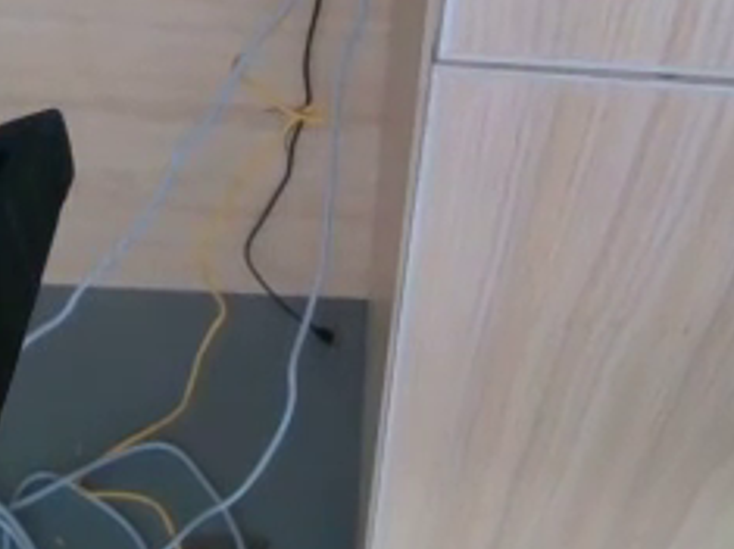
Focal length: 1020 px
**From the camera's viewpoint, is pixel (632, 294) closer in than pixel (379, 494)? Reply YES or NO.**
YES

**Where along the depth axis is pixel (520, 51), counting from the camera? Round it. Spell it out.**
thirty-eight centimetres

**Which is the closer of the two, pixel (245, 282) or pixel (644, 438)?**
pixel (644, 438)

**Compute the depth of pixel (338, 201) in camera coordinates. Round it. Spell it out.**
one hundred twenty-three centimetres

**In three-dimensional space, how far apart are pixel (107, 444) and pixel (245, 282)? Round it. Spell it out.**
twenty-six centimetres

